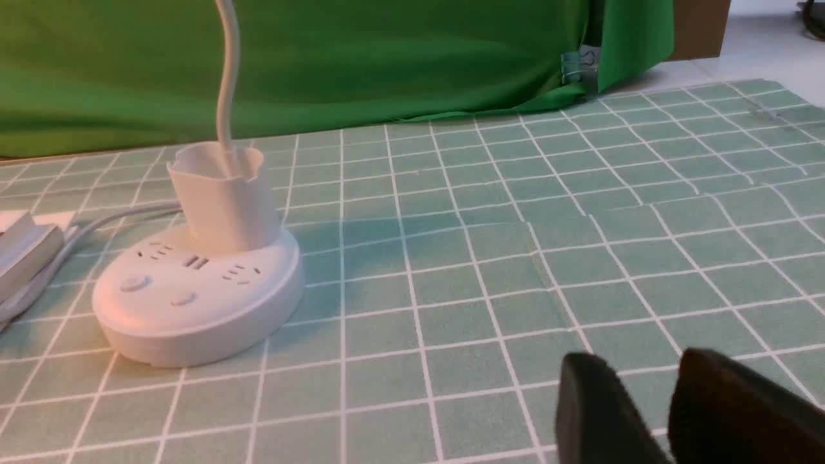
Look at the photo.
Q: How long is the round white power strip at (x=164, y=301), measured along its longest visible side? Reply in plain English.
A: close to 0.130 metres
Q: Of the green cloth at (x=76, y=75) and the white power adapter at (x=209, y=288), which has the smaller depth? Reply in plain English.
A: Going with the white power adapter.
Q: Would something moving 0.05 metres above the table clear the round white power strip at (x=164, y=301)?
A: yes
